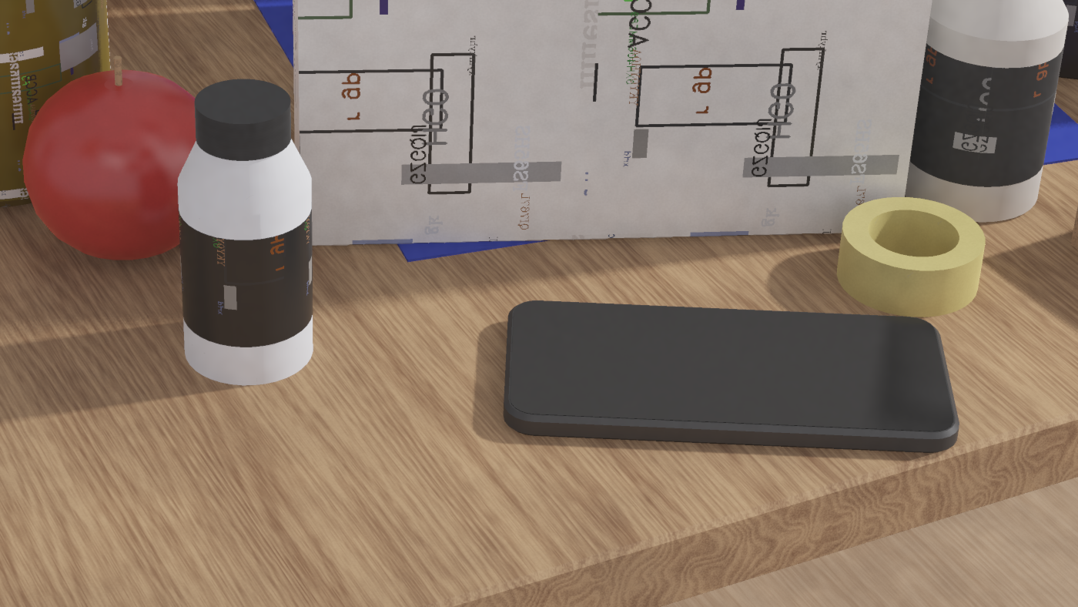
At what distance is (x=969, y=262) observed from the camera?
2.817ft

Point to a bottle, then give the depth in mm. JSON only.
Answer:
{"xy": [246, 238], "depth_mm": 781}

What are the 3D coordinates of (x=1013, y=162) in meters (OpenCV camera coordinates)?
(0.173, -0.051, 0.906)

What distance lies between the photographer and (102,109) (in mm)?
838

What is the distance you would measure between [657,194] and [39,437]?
9.43 inches

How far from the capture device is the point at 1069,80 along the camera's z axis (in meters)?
1.019

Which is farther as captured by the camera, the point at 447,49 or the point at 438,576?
the point at 447,49

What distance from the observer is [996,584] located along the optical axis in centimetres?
194.6

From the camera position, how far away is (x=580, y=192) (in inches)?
34.79

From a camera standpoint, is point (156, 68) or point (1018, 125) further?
point (156, 68)

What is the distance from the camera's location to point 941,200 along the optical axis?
3.009ft

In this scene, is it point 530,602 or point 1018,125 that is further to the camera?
point 1018,125

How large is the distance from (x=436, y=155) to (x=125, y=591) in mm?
217

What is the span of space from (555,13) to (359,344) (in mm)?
131

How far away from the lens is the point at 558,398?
2.618 ft

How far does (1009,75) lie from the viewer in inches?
34.84

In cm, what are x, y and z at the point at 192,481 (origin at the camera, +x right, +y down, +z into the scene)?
(-10.7, 5.5, 76.7)

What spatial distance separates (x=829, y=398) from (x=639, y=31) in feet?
0.476
